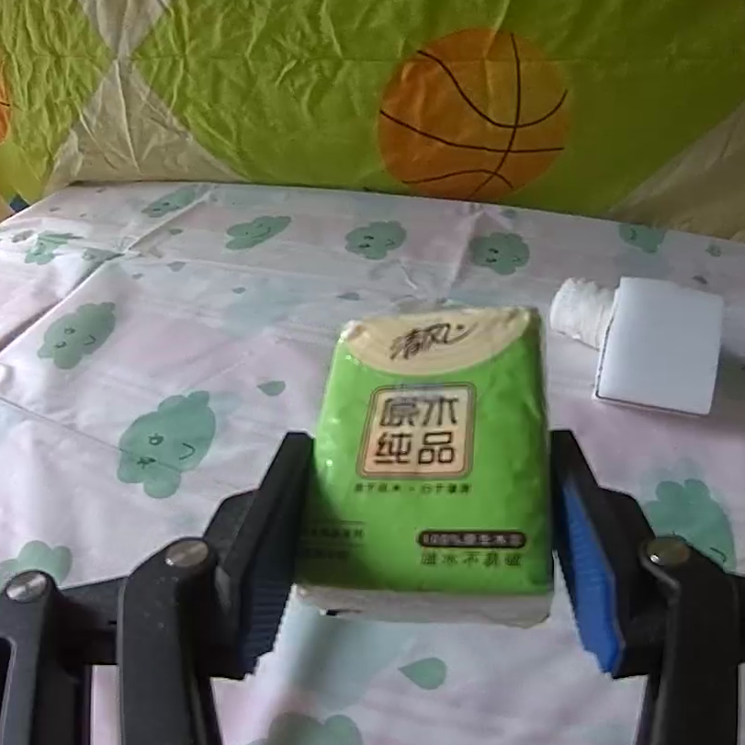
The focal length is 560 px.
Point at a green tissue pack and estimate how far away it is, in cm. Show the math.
Location: (435, 457)
Opposite edges: (315, 466), (547, 466)
Apparent size = 547 - 315 = 232 px
True size ≈ 4.5 cm
Distance from the camera = focal length * true size / apparent size = 560 * 4.5 / 232 = 10.9 cm
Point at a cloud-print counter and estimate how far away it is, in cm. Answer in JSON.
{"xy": [95, 337], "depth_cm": 28.9}
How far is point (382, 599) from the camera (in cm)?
9.1
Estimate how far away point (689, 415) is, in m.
0.251
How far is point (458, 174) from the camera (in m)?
0.448
